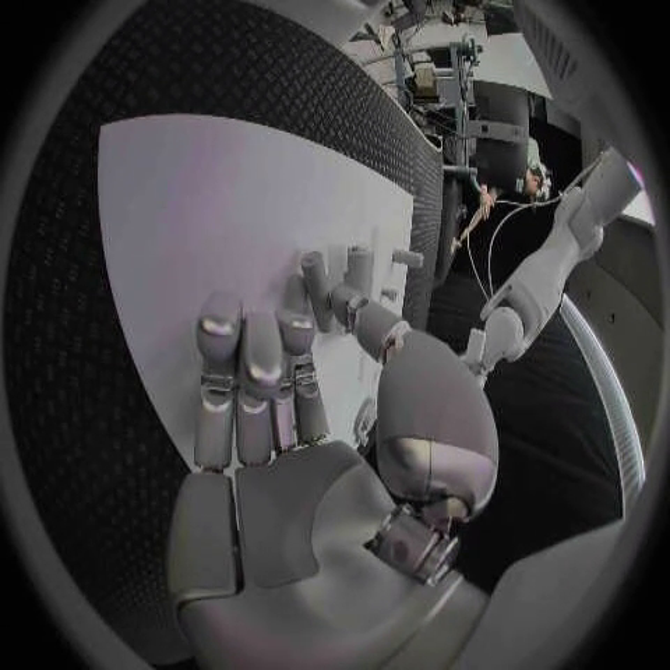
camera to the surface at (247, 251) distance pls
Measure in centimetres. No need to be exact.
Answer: 10 centimetres
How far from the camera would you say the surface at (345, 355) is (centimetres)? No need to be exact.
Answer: 22 centimetres
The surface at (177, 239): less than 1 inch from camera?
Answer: nope
